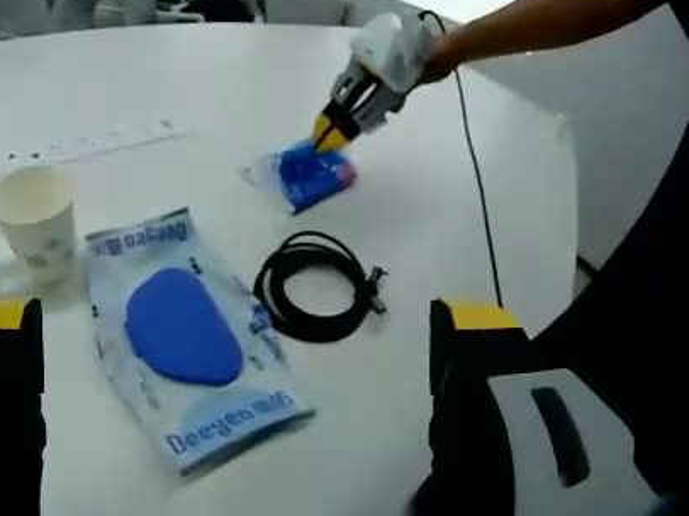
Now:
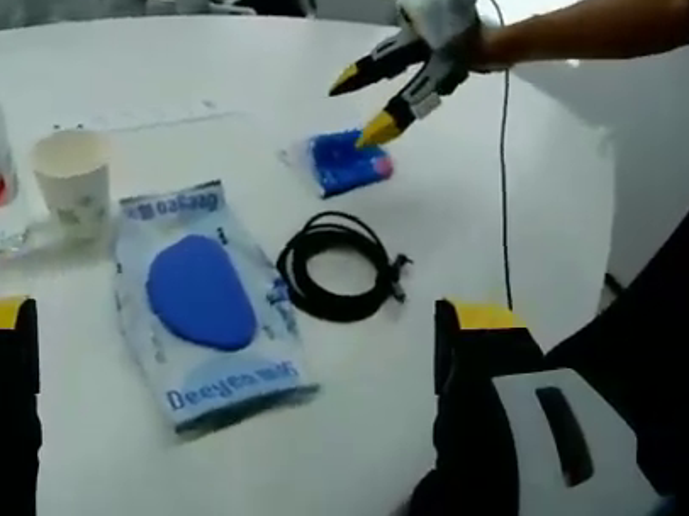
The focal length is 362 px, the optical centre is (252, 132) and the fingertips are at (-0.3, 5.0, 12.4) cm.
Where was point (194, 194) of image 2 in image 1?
[162, 225]
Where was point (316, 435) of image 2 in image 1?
[315, 460]
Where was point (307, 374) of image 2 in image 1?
[301, 400]
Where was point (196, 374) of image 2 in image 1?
[192, 415]
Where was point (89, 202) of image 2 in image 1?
[55, 245]
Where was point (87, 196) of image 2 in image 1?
[53, 239]
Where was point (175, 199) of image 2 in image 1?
[143, 231]
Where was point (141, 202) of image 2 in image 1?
[108, 237]
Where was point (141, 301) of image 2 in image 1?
[123, 344]
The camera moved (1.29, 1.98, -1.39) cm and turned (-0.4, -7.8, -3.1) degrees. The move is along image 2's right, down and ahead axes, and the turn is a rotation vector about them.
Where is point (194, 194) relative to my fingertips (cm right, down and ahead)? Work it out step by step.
In image 1: (162, 225)
Lens distortion: too large to triangulate
Depth ≈ 34.9 cm
Right of the camera ≈ -5.8 cm
Down from the camera ≈ 6.1 cm
Offset = (right, down, depth) − fingertips = (-5.8, 6.1, 34.9) − (-0.3, 5.0, 12.4) = (-5.5, 1.1, 22.5) cm
Would the fingertips close on that exact spot? no
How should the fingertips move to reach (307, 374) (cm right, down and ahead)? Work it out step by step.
In image 1: (301, 400)
Lens distortion: too large to triangulate
Depth ≈ 21.4 cm
Right of the camera ≈ 3.9 cm
Down from the camera ≈ 17.2 cm
Offset = (right, down, depth) − fingertips = (3.9, 17.2, 21.4) − (-0.3, 5.0, 12.4) = (4.2, 12.2, 9.0) cm
Would the fingertips close on that exact spot? no
